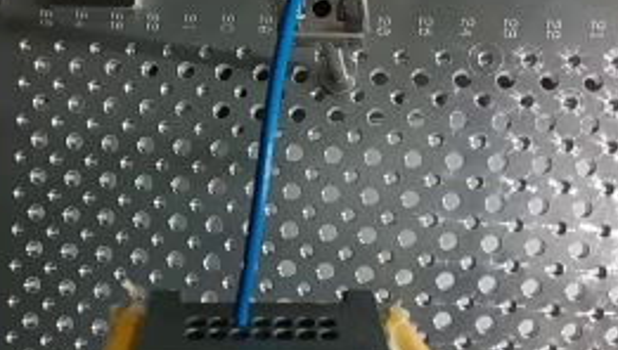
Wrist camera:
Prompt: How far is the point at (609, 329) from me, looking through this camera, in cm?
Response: 35.3 centimeters

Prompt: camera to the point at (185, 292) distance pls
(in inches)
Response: 14.6 inches

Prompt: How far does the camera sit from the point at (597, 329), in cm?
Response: 35.4 centimeters

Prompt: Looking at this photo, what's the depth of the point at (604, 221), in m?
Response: 0.356 meters

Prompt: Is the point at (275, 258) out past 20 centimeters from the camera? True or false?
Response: true

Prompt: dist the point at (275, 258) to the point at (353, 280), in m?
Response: 0.042 meters

